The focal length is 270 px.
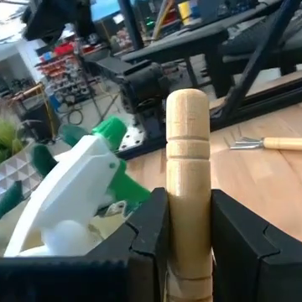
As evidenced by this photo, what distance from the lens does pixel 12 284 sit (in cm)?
3.7

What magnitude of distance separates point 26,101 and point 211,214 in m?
4.984

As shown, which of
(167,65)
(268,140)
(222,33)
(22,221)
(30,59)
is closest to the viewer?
(22,221)

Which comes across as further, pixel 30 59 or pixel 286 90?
pixel 30 59

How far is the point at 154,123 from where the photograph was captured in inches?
20.53

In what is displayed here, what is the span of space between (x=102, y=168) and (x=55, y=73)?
224.66 inches

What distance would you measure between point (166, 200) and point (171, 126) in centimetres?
2.7

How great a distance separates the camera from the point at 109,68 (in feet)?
1.813

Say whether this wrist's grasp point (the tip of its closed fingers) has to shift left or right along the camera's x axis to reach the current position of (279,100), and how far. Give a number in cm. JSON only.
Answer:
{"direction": "right", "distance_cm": 21.4}

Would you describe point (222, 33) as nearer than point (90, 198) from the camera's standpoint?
No

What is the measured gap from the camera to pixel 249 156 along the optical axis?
38.5 cm

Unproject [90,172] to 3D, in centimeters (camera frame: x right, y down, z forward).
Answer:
(-2.9, 1.0, 13.3)

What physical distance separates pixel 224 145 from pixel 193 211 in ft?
1.203

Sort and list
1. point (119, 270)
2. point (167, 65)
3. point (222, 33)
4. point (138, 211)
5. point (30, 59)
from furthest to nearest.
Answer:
point (30, 59)
point (167, 65)
point (222, 33)
point (138, 211)
point (119, 270)

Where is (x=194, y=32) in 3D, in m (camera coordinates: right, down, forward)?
(0.129, -0.353, 0.803)

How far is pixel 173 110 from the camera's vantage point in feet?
0.333

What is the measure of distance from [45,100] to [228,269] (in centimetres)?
460.0

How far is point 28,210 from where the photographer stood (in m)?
0.125

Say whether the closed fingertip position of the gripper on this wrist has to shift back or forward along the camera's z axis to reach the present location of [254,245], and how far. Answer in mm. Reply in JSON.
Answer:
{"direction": "back", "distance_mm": 47}

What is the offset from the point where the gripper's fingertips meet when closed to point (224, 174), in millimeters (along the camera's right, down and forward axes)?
(87, 13, 264)

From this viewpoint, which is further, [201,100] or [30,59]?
[30,59]

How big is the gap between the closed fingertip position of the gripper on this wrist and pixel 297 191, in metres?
0.233

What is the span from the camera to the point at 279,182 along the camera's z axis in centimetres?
31.5

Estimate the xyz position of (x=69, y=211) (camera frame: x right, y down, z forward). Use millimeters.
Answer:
(-38, 28, 129)

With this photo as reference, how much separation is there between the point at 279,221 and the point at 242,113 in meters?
0.267

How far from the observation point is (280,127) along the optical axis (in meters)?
0.423

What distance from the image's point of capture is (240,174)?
358mm
